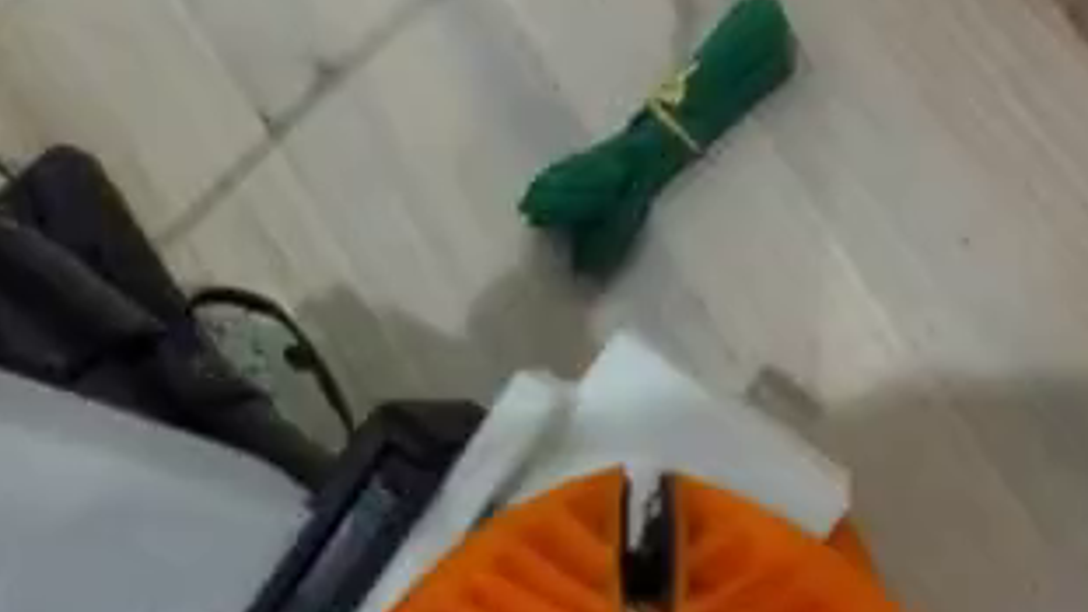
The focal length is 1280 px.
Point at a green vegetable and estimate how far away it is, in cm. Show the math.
Pixel: (659, 127)
Opposite edges: (559, 240), (786, 12)
Size in pixels = √((786 - 559)² + (240 - 12)²) = 322 px
Real size ≈ 9.6 cm
Distance = focal length × real size / size in pixels = 1280 × 9.6 / 322 = 38.2 cm
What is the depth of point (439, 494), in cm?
22.2
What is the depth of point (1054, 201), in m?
0.382
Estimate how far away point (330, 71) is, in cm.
43.2
